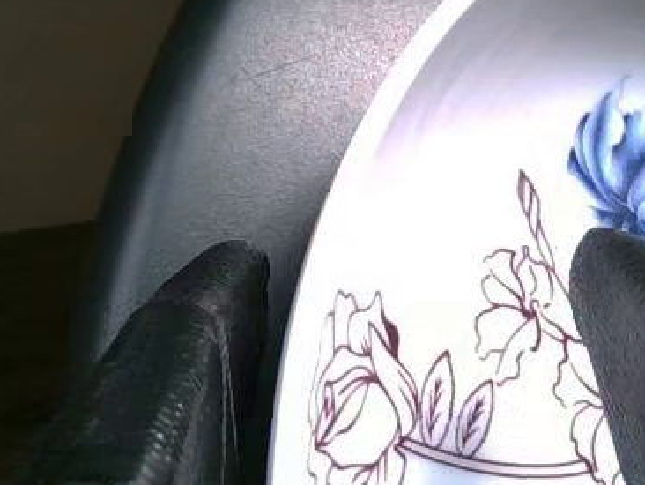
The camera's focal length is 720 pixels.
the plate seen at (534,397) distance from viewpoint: 127 mm
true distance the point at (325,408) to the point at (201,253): 33 mm
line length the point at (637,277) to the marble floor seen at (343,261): not in this picture
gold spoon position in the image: gold spoon not found
